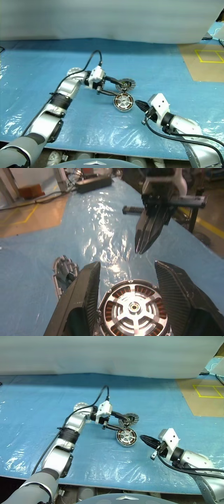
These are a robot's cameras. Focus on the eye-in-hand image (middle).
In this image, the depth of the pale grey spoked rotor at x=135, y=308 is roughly 17.6 centimetres.
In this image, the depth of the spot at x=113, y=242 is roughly 35.1 centimetres.
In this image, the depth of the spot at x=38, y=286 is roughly 27.6 centimetres.
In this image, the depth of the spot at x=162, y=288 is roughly 9.5 centimetres.
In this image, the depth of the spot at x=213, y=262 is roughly 24.5 centimetres.
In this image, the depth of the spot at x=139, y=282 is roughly 20.4 centimetres.
